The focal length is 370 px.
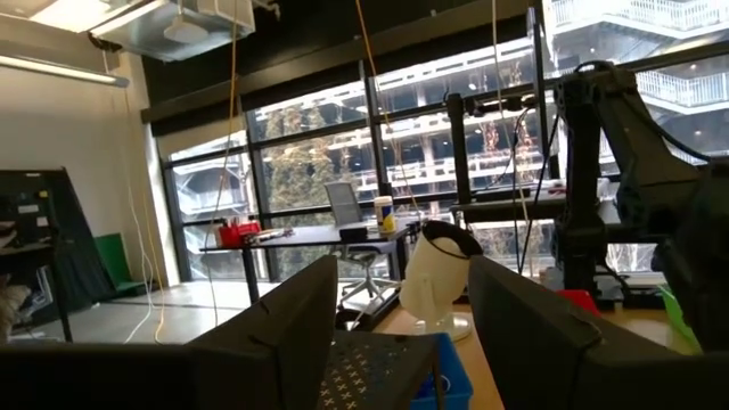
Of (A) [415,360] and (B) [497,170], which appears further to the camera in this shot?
(B) [497,170]

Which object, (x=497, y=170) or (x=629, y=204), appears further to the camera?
(x=497, y=170)

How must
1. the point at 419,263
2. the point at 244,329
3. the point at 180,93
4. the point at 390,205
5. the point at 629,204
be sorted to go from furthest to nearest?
1. the point at 180,93
2. the point at 390,205
3. the point at 419,263
4. the point at 629,204
5. the point at 244,329

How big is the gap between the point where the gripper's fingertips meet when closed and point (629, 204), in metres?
0.39

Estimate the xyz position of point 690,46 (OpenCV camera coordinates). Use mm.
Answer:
(2094, -1055, 2370)

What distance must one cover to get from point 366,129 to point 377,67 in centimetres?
52.9

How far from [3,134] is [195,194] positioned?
169.2cm

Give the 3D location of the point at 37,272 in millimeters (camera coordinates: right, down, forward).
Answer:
(-2466, 477, 2720)

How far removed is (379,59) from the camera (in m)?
3.14

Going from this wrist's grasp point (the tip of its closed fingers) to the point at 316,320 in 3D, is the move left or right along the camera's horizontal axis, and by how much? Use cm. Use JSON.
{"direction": "left", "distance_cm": 2.1}

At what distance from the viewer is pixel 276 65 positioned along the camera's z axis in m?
3.45

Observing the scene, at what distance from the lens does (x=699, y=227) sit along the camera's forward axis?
307 mm

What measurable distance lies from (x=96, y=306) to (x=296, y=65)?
11.330 feet

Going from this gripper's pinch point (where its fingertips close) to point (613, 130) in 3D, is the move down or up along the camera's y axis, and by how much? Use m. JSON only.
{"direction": "up", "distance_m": 0.114}

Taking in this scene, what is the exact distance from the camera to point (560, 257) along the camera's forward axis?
67.4 cm

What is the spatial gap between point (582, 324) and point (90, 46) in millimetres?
4816

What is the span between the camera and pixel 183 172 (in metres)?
4.14

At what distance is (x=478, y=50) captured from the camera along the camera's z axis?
2835mm

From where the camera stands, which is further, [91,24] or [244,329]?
[91,24]

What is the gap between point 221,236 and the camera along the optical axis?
8.831ft

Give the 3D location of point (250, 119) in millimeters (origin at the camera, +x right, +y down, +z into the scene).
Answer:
(-1200, -914, 3749)

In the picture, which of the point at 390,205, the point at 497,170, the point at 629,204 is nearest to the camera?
the point at 629,204

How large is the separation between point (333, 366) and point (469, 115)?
122.0 centimetres

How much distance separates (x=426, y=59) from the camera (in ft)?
9.83

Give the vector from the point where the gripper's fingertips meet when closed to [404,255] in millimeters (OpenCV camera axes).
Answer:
(229, 284, 2278)

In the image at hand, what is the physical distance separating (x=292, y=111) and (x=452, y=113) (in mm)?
2558

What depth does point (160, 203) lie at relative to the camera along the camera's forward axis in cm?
426.8
